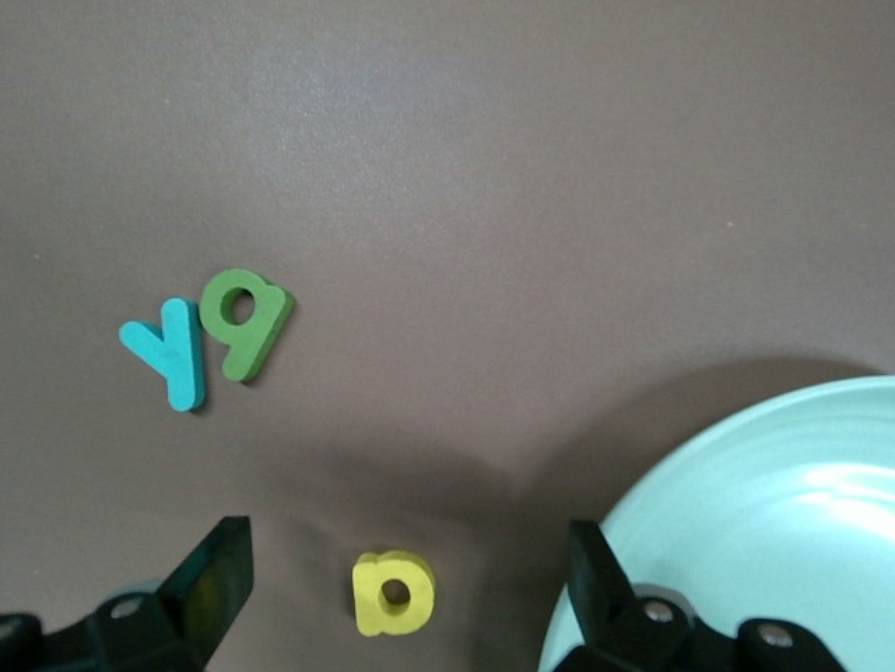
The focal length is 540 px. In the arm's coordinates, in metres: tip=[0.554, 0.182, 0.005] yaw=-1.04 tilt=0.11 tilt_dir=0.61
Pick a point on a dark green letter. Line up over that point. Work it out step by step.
Dark green letter: at (259, 343)
Where the gripper would land: (417, 523)
Offset right in the image ≈ -0.048 m
Offset up in the image ≈ 0.058 m
Image right, in the arm's axes = (cos(yaw), sin(yaw)) = (cos(-1.04), sin(-1.04)) = (0.506, -0.862)
Image up, in the arm's axes = (-sin(yaw), cos(yaw)) = (0.862, 0.506)
Move = offset right × image right + offset up × image up = -0.048 × (0.506, -0.862) + 0.058 × (0.862, 0.506) = (0.026, 0.071) m
New position = tip + move = (0.554, 0.182) + (0.026, 0.071) = (0.580, 0.253) m
Length of the move = √(0.026² + 0.071²) = 0.076 m
Lined up before moving (within 0.02 m)? 0.076 ≥ 0.02, so no
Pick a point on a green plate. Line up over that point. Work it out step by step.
Green plate: at (757, 520)
Where the gripper would land: (417, 523)
Offset right in the image ≈ 0.106 m
Offset up in the image ≈ 0.003 m
Image right, in the arm's axes = (cos(yaw), sin(yaw)) = (cos(-1.04), sin(-1.04)) = (0.506, -0.862)
Image up, in the arm's axes = (-sin(yaw), cos(yaw)) = (0.862, 0.506)
Move = offset right × image right + offset up × image up = 0.106 × (0.506, -0.862) + 0.003 × (0.862, 0.506) = (0.056, -0.090) m
New position = tip + move = (0.554, 0.182) + (0.056, -0.090) = (0.610, 0.092) m
Length of the move = √(0.056² + (-0.090)²) = 0.106 m
Lined up before moving (within 0.02 m)? 0.106 ≥ 0.02, so no
